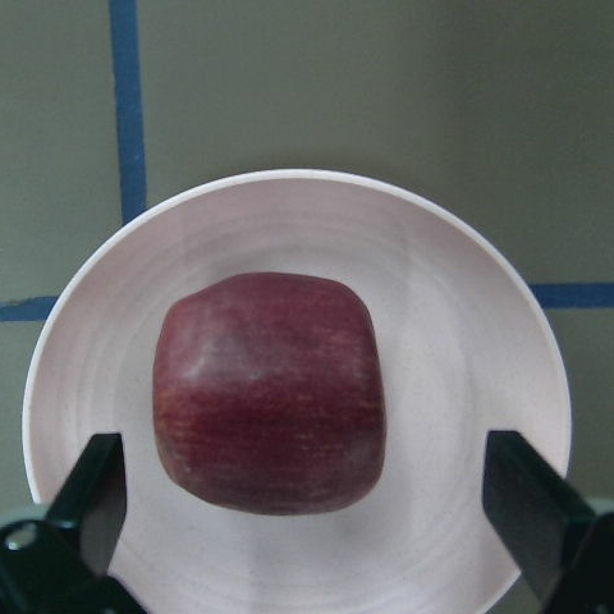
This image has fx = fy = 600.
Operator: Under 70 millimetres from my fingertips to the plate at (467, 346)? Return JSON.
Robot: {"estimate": false}
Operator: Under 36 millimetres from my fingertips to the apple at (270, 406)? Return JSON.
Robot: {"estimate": true}
